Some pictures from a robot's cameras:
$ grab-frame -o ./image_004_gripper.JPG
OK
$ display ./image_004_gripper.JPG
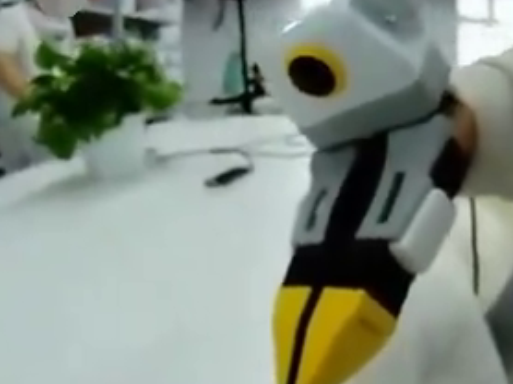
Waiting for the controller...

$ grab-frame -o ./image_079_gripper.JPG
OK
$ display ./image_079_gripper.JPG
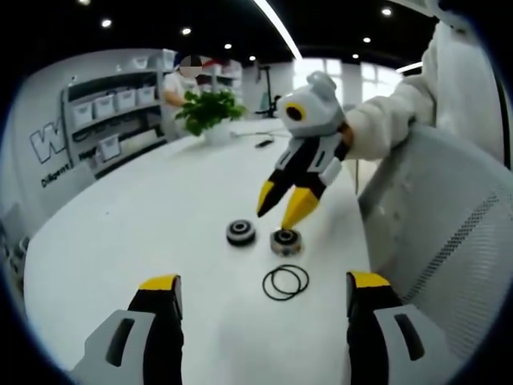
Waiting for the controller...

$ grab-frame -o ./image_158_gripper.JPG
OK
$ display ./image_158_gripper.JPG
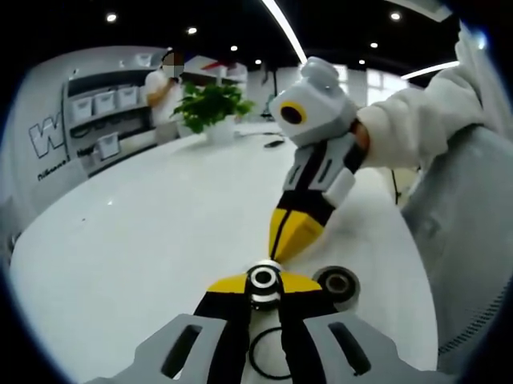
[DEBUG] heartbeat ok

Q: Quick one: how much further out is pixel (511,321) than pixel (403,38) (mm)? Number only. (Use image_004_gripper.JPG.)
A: 79
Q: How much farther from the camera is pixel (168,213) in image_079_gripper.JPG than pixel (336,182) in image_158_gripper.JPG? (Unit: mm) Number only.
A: 188
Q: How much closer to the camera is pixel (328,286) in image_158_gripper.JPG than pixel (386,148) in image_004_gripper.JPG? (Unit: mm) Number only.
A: 69
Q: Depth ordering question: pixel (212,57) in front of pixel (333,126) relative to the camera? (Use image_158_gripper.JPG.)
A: No
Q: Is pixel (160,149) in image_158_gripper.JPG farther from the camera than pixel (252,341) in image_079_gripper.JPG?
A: Yes
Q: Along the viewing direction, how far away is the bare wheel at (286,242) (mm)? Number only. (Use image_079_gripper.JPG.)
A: 210
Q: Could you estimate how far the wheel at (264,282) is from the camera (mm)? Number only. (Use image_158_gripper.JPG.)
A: 117
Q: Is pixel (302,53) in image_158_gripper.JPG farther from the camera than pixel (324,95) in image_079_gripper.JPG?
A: Yes
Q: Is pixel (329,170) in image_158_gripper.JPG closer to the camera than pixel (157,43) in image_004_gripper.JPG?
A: Yes
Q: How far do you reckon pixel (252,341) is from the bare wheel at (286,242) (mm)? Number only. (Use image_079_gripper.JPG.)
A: 127
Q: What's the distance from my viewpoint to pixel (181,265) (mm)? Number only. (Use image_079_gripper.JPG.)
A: 204
